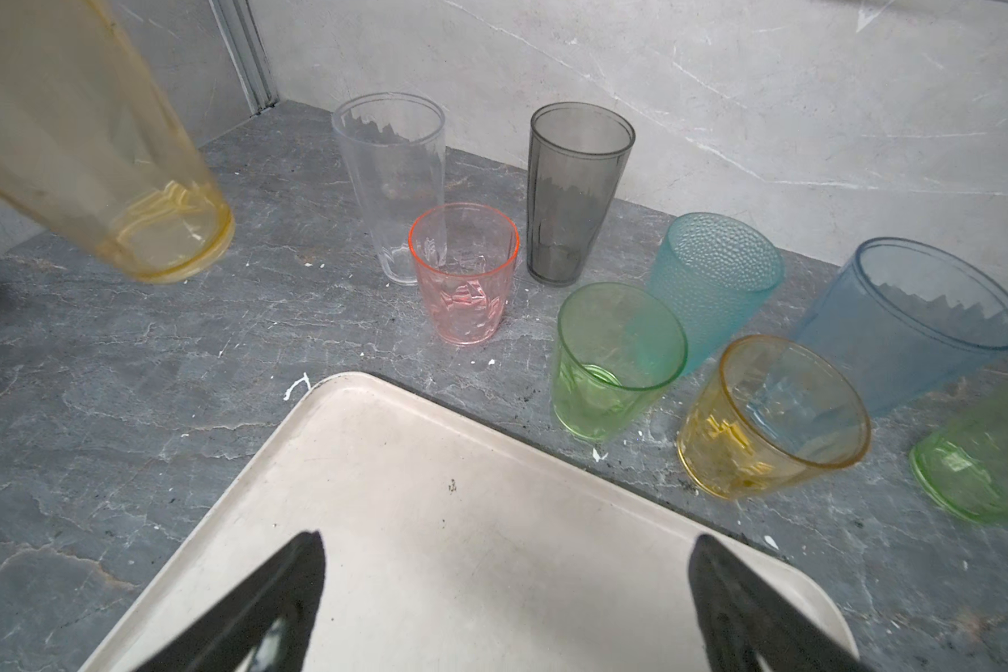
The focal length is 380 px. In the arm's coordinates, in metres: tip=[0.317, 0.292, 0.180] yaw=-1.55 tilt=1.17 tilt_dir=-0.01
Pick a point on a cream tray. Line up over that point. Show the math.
Cream tray: pixel (428, 522)
Going straight down, the gripper lands at: (490, 625)
Gap right in the image ≈ -0.044 m
Gap up in the image ≈ 0.051 m
Image right, in the arm's axes = (cos(yaw), sin(yaw)) = (cos(-1.55), sin(-1.55)) = (0.021, -1.000)
Image up, in the arm's axes = (-sin(yaw), cos(yaw)) = (1.000, 0.021)
Move = gap right × image right + gap up × image up = -0.044 × (0.021, -1.000) + 0.051 × (1.000, 0.021) = (0.050, 0.045) m
Target = tip + move = (0.317, 0.292) + (0.050, 0.045) = (0.367, 0.337) m
Length of the move = √(0.050² + 0.045²) = 0.067 m
Lined up already (within 0.02 m)? 0.067 ≥ 0.02, so no
